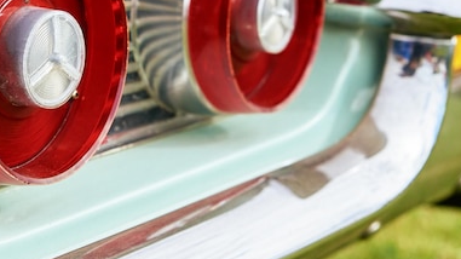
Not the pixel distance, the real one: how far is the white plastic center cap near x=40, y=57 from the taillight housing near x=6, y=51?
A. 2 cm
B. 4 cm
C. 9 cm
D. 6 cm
A
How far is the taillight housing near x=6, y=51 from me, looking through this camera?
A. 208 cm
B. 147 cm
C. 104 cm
C
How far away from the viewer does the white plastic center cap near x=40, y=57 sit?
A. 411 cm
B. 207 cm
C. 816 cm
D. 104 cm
D
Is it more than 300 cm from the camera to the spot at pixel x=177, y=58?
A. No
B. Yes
A
